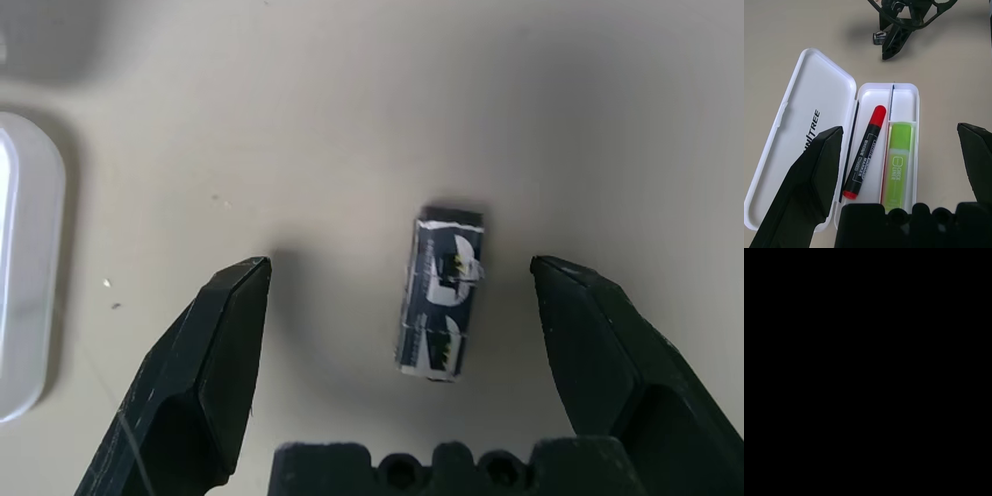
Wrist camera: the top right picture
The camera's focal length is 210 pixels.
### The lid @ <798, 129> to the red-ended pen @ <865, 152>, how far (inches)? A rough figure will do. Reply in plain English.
The distance from the lid @ <798, 129> to the red-ended pen @ <865, 152> is 3 inches.

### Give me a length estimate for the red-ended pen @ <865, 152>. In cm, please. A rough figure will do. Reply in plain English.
In the real world, the longest dimension of the red-ended pen @ <865, 152> is about 12 centimetres.

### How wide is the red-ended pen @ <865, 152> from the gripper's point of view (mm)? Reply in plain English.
Measured across, the red-ended pen @ <865, 152> comes to 17 millimetres.

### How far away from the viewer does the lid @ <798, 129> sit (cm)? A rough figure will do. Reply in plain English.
The camera sees the lid @ <798, 129> at a depth of 21 centimetres.

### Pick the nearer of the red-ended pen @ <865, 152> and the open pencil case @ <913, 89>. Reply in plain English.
In the depth comparison of the red-ended pen @ <865, 152> and the open pencil case @ <913, 89>, the closer one is the red-ended pen.

